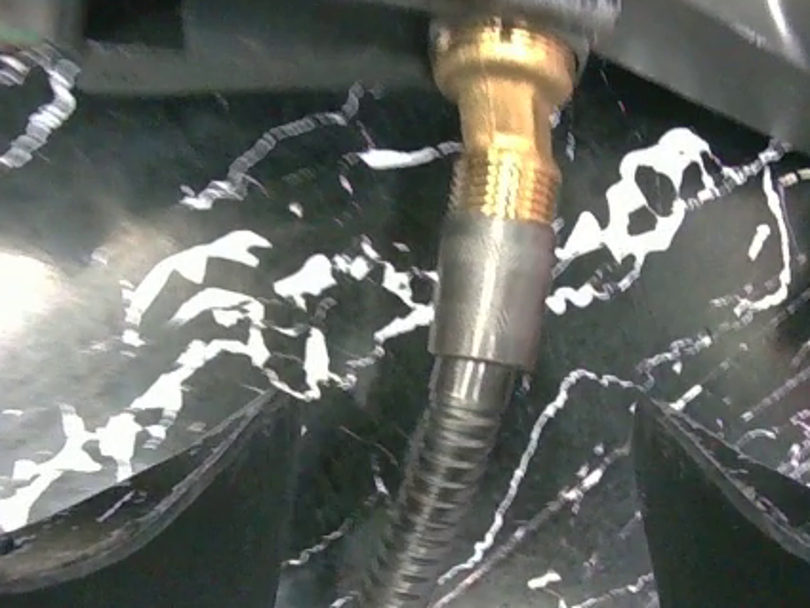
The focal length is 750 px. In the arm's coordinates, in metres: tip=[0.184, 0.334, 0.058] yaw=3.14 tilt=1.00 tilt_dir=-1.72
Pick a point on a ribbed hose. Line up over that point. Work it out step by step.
Ribbed hose: pixel (427, 521)
Going straight down, the gripper lands at: (463, 416)
Error right in the image: about -0.009 m
Error up in the image: about -0.018 m
Image right, in the arm's axes = (cos(yaw), sin(yaw)) = (cos(3.14), sin(3.14)) = (-1.000, 0.002)
Image up, in the arm's axes = (-sin(yaw), cos(yaw)) = (-0.002, -1.000)
Move = error right * image right + error up * image up = -0.009 * (-1.000, 0.002) + (-0.018) * (-0.002, -1.000) = (0.009, 0.018) m
Target = tip + move = (0.184, 0.334) + (0.009, 0.018) = (0.193, 0.352) m
Length of the move = sqrt(0.009^2 + 0.018^2) = 0.02012 m
Lined up before moving (within 0.02 m)? 0.02012 >= 0.02, so no
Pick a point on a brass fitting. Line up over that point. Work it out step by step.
Brass fitting: pixel (504, 121)
Going straight down, the gripper lands at: (463, 416)
Error right in the image: about 0.002 m
Error up in the image: about 0.051 m
Image right, in the arm's axes = (cos(yaw), sin(yaw)) = (cos(3.14), sin(3.14)) = (-1.000, 0.002)
Image up, in the arm's axes = (-sin(yaw), cos(yaw)) = (-0.002, -1.000)
Move = error right * image right + error up * image up = 0.002 * (-1.000, 0.002) + 0.051 * (-0.002, -1.000) = (-0.002, -0.051) m
Target = tip + move = (0.184, 0.334) + (-0.002, -0.051) = (0.182, 0.283) m
Length of the move = sqrt((-0.002)^2 + (-0.051)^2) = 0.051 m
Lined up before moving (within 0.02 m)? 0.051 >= 0.02, so no
